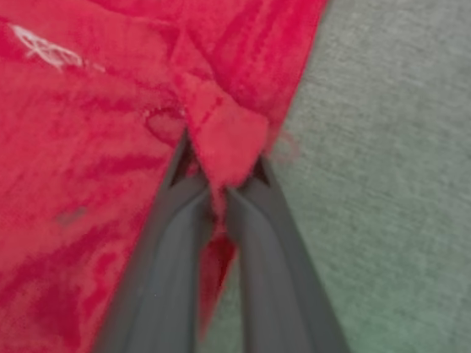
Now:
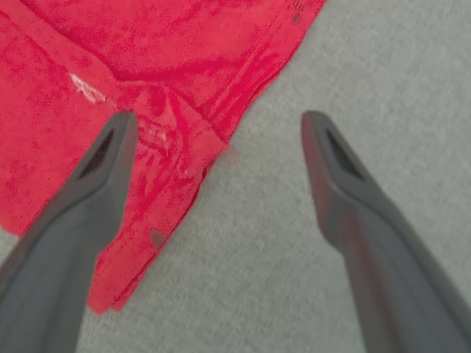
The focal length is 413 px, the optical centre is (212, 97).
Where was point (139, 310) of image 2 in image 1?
out of view
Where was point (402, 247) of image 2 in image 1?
on the gripper
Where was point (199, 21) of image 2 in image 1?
out of view
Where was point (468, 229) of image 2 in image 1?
out of view
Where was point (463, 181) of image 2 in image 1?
out of view
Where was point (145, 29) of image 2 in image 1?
out of view
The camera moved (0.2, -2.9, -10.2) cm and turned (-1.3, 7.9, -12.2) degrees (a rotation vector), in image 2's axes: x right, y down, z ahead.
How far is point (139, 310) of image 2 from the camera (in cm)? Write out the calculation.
Same point in image 1: out of view, so can't triangulate
Estimated depth: about 19.2 cm
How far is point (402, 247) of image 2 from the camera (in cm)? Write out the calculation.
Same point in image 1: it moves with the camera, so can't triangulate
Estimated depth: about 7.0 cm
